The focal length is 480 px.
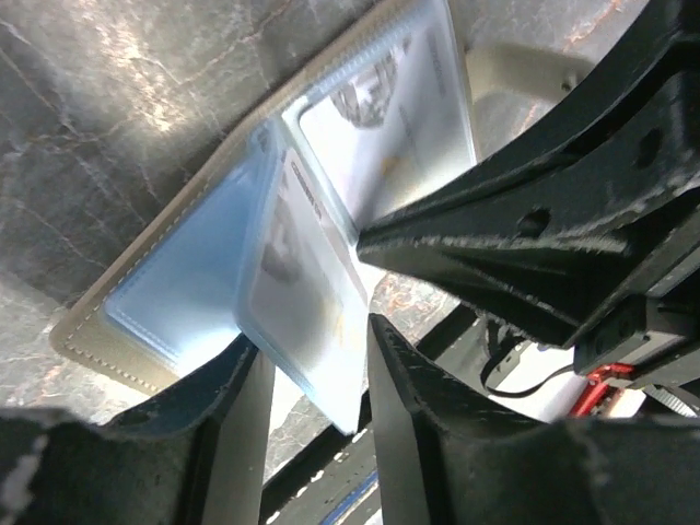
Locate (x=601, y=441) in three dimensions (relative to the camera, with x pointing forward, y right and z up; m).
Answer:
(0.033, 0.017, -0.012)

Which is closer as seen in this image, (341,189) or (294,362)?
(294,362)

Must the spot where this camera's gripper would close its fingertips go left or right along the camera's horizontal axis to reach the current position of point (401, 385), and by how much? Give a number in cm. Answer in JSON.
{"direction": "right", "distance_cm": 1.9}

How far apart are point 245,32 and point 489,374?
0.286m

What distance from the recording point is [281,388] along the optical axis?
0.210 meters

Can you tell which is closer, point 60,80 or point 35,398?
point 60,80

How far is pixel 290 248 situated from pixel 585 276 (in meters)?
0.089

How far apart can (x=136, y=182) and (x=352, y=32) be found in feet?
0.256

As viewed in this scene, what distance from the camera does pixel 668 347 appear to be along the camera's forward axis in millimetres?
125

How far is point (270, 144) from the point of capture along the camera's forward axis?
0.440 ft

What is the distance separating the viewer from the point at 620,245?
0.367ft

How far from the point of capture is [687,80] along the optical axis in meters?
0.086

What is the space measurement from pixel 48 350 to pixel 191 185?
6.2cm

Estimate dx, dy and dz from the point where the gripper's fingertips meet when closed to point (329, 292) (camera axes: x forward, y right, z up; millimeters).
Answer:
(5, 3, 9)

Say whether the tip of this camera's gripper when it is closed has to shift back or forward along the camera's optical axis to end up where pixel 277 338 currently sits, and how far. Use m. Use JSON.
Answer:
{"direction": "back", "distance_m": 0.031}

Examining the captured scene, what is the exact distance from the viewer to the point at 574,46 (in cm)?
22.8

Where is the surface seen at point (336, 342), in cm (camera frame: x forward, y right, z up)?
(15.6, -0.5, -2.7)

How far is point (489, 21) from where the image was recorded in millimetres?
182

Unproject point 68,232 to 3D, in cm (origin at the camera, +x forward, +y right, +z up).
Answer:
(11.8, -7.2, 0.8)

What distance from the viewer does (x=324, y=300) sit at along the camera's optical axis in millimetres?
150

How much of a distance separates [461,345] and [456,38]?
19.8 cm

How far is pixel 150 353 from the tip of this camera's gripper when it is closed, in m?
0.058

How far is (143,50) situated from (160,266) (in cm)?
5.9

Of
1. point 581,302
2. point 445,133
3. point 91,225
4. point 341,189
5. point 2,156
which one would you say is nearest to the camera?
point 2,156

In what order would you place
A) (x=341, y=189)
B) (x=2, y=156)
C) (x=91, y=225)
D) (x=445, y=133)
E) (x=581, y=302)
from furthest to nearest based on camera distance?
(x=445, y=133), (x=341, y=189), (x=581, y=302), (x=91, y=225), (x=2, y=156)

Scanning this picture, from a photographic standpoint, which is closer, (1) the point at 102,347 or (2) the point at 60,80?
(2) the point at 60,80

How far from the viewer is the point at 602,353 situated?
0.138 m
